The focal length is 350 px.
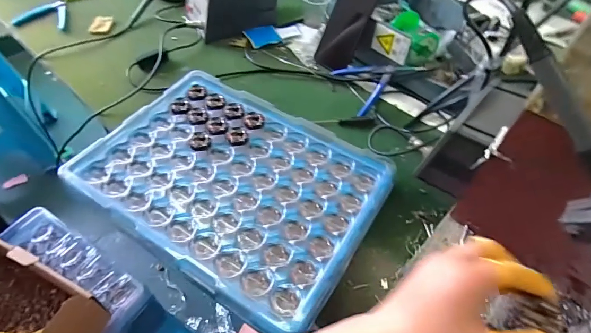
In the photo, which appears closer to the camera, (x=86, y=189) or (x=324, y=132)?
(x=86, y=189)

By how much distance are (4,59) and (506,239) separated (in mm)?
1779

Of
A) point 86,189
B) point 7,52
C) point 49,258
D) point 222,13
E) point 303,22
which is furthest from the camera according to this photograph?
point 7,52

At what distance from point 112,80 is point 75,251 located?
0.322 metres

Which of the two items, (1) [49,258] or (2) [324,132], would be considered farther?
(1) [49,258]

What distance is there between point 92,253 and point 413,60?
0.666m

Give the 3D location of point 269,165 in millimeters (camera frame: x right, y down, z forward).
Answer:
(-38, -1, 515)

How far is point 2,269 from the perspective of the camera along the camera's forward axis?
53.9 cm

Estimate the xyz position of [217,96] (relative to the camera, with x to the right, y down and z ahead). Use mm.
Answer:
(-128, -113, 576)

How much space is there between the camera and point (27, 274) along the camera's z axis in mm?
536

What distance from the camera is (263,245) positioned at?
426 mm

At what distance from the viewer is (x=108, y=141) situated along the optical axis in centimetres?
50.7

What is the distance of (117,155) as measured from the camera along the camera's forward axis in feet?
1.666

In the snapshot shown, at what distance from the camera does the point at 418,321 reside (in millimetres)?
265

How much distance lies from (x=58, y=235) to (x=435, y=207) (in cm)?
63.0

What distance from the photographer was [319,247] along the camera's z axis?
43.2cm

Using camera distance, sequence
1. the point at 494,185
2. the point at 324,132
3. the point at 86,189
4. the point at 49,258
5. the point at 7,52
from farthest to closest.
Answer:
the point at 7,52 > the point at 49,258 > the point at 324,132 > the point at 86,189 > the point at 494,185

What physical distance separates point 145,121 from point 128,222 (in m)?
0.184

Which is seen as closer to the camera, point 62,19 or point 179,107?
point 179,107

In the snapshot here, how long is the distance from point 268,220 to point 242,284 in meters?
0.088

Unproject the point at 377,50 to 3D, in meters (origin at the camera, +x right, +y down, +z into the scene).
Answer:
(0.151, -0.213, 0.655)

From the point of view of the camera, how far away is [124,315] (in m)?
0.532

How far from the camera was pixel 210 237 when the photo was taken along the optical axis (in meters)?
0.438
